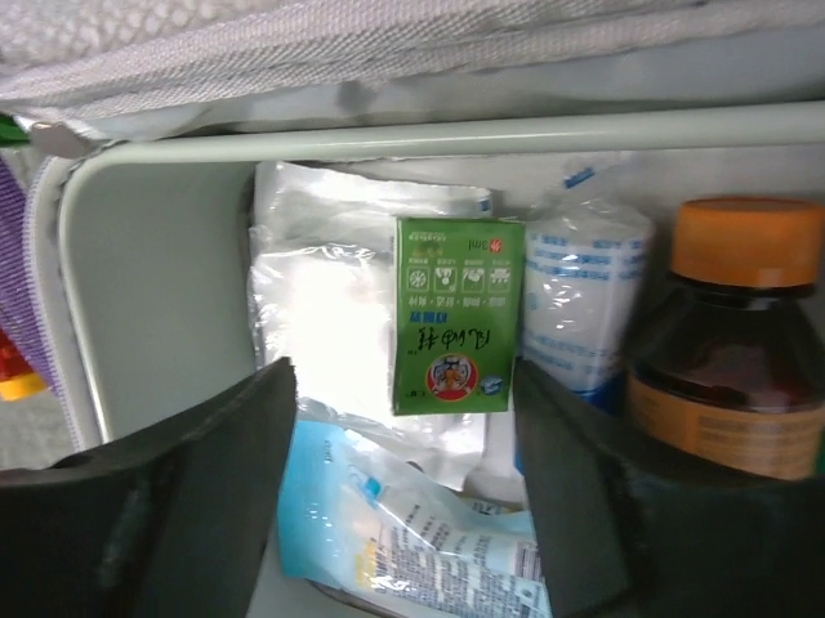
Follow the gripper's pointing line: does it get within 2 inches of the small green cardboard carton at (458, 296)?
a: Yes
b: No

a

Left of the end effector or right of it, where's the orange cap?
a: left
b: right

b

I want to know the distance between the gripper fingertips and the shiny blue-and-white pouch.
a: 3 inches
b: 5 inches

a

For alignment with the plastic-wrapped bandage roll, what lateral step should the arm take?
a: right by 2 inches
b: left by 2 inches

a

